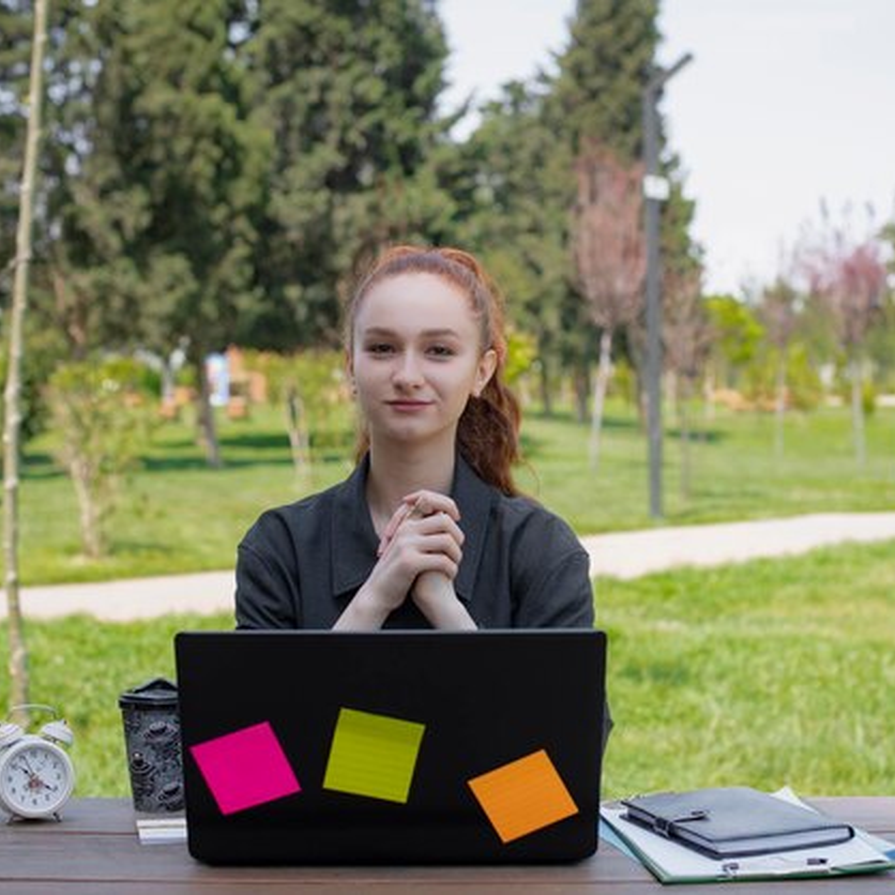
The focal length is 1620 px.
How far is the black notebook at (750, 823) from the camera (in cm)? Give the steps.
Opposite edges: (620, 803), (854, 836)
Real size: about 29.4 cm
Size in pixels = sqrt((854 - 620)^2 + (836 - 803)^2) = 236 px
Distance = focal length * real size / size in pixels = 1620 * 29.4 / 236 = 201.8 cm
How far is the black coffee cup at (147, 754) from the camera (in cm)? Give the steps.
Opposite edges: (147, 681), (156, 815)
Real size: about 18.5 cm
Size in pixels = sqrt((156 - 147)^2 + (815 - 681)^2) = 134 px
Distance = focal length * real size / size in pixels = 1620 * 18.5 / 134 = 223.7 cm
